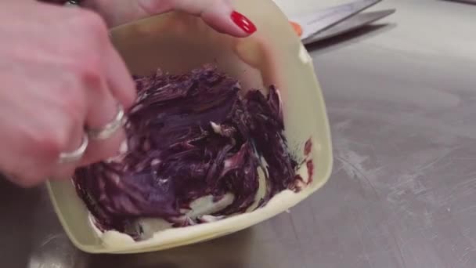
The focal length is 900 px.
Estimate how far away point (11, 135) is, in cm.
38.9
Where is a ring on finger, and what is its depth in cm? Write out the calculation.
Pixel: (108, 126)
Endpoints: (91, 139), (124, 114)
Span in pixels = √((124 - 91)² + (139 - 114)²) = 41 px
Physical span ≈ 2.0 cm
Depth = focal length × physical span / span in pixels = 900 × 2.0 / 41 = 43.9 cm
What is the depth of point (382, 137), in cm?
61.7
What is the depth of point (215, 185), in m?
0.55
